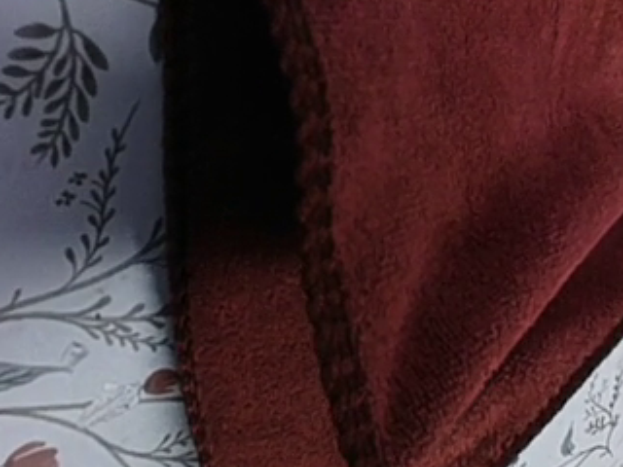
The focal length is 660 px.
Q: I'd like to know the distance between the surface at (73, 347) and the surface at (211, 438).
(a) 62 mm
(b) 40 mm
A: (b)
Q: Tell me the distance from the viewpoint to the surface at (73, 347).
(a) 54 mm
(b) 116 mm
A: (b)
Q: Estimate how far the surface at (69, 222) lies from the surface at (183, 335) in the physical scene.
(a) 62 mm
(b) 33 mm
A: (b)
Q: How much distance lies between the surface at (501, 37) and the surface at (405, 392), point to point?
(a) 140 mm
(b) 73 mm
A: (b)
Q: Range to the surface at (69, 222)?
(a) 71 mm
(b) 47 mm
(c) 31 mm
(d) 107 mm
A: (d)
Q: At what distance from the camera does the surface at (211, 438) appear?
(a) 752 mm
(b) 244 mm
(c) 428 mm
(d) 139 mm
A: (d)
